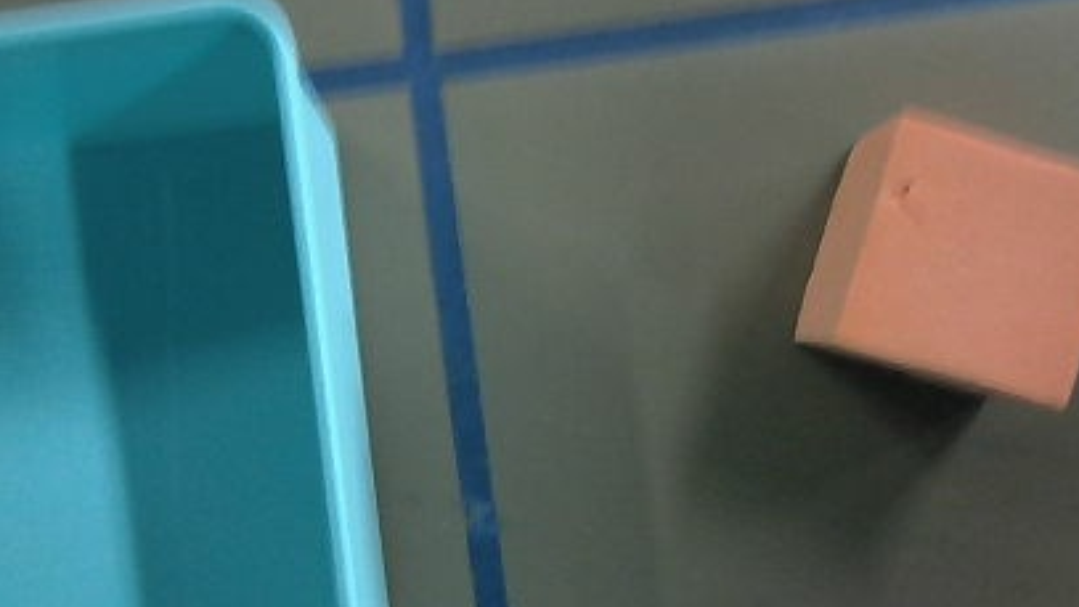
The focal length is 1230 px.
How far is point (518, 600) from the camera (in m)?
0.378
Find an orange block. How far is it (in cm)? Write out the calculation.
Position in the image: (968, 242)
Edge pixels: (927, 378), (1001, 137)
Size in the image = √((1001 − 927)² + (378 − 137)²) = 252 px
Physical size ≈ 6.5 cm
Distance = focal length × physical size / size in the image = 1230 × 6.5 / 252 = 31.7 cm
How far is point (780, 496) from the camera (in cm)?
37.6
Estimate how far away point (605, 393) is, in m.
0.376
